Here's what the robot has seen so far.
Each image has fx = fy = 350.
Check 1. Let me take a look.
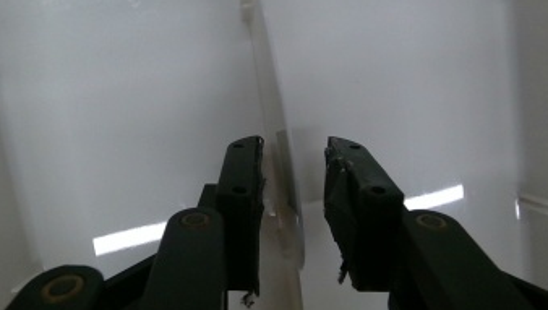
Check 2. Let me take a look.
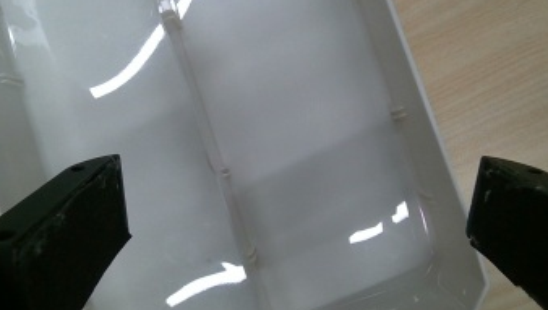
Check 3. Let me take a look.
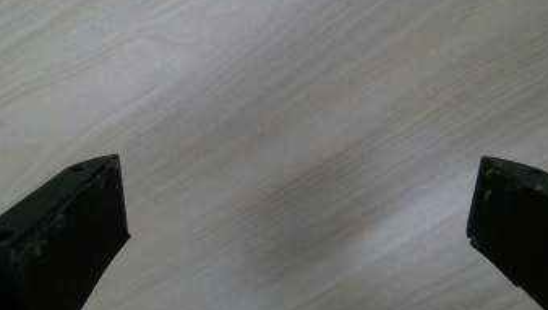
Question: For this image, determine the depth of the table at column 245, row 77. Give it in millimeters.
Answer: 168 mm

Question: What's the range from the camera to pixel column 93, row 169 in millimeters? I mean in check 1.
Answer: 173 mm

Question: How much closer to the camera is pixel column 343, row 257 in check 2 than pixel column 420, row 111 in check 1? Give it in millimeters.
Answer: 25 mm

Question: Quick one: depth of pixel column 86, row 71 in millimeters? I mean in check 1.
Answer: 170 mm

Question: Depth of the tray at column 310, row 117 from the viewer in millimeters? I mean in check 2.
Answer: 161 mm

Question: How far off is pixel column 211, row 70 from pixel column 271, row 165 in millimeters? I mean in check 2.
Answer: 52 mm

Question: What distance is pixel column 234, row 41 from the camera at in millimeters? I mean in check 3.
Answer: 169 mm

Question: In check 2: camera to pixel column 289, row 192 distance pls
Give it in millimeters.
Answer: 162 mm

